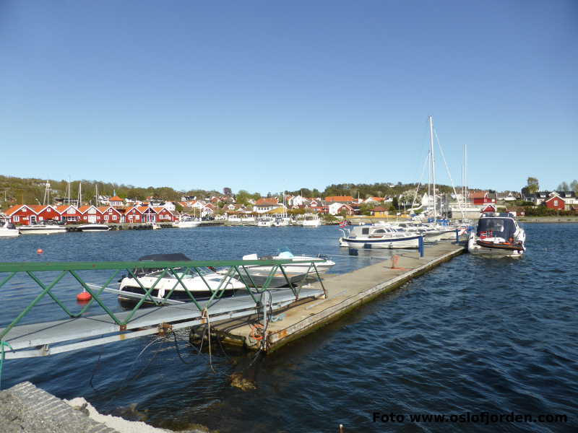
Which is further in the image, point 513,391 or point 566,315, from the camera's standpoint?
point 566,315

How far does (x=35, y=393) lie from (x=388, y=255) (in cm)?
3132

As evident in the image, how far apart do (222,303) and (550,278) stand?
23.0m

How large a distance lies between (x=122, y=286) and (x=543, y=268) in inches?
1181

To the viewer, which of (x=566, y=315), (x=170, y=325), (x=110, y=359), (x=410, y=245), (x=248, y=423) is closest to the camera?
(x=248, y=423)

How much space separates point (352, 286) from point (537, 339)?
25.3ft

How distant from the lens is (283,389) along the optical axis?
890cm

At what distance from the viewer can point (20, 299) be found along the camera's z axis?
1872cm

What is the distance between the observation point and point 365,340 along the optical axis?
12461 millimetres

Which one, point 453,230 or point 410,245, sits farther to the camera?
point 453,230

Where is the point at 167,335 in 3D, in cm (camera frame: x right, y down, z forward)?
(-434, 429, 1279)

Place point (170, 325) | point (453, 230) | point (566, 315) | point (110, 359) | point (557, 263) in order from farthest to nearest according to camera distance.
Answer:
point (453, 230)
point (557, 263)
point (566, 315)
point (110, 359)
point (170, 325)

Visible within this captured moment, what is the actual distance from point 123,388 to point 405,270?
17803 millimetres

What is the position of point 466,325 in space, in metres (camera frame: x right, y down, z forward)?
(7.00, 4.32, 14.08)

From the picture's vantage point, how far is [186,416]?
7535mm

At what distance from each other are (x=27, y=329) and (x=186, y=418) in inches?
152

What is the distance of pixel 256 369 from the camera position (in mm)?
9859

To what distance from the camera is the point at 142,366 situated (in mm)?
10281

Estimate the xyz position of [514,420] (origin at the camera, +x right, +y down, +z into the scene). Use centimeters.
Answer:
(486, 439, 767)

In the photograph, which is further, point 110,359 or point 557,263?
point 557,263

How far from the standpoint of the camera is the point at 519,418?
25.4 feet

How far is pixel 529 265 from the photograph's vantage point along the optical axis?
29.0 metres

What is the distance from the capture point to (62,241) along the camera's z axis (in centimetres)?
6006
